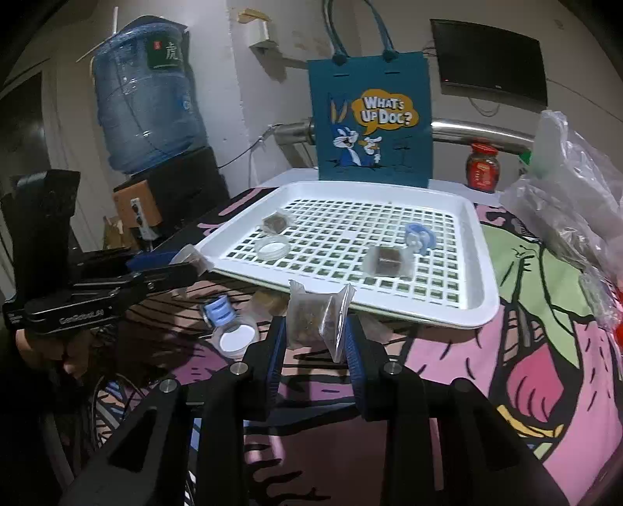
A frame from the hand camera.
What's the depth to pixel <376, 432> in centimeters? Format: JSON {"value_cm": 11.7}
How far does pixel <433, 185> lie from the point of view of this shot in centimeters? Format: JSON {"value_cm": 45.5}
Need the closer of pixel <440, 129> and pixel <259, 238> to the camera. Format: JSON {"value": "pixel <259, 238>"}
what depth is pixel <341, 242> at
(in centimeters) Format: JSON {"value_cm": 28.2}
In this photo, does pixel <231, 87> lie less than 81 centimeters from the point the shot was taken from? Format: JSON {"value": true}
